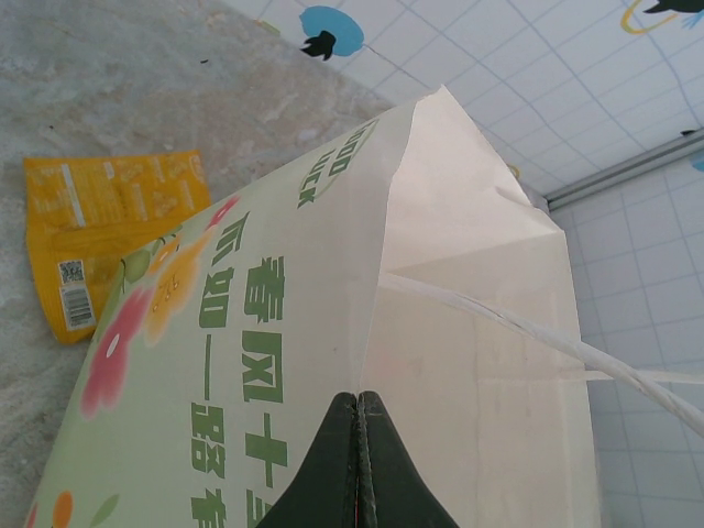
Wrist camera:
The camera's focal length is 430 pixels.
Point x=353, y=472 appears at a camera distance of 7.1 cm.
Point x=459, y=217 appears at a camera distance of 23.2 cm.
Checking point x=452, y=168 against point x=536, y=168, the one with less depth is point x=452, y=168.
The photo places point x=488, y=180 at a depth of 20.9 cm.
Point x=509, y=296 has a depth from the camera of 27.0 cm.
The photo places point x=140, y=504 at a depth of 16.6 cm.
